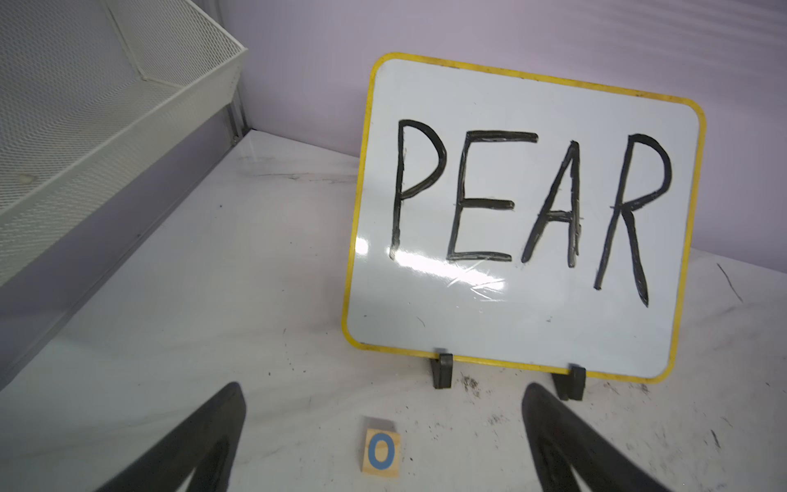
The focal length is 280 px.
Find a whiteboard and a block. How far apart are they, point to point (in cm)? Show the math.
Whiteboard: at (496, 272), depth ~ 28.2 cm
Block: at (381, 462), depth ~ 23.0 cm
Difference in the image plane ~ 18.4 cm
Depth difference = 28.2 - 23.0 = 5.2 cm
Distance = sqrt(difference in the image plane**2 + depth difference**2) = sqrt(18.4**2 + 5.2**2) = 19.1 cm
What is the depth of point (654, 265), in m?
0.29
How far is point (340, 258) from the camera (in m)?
0.36
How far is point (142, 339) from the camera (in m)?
0.27
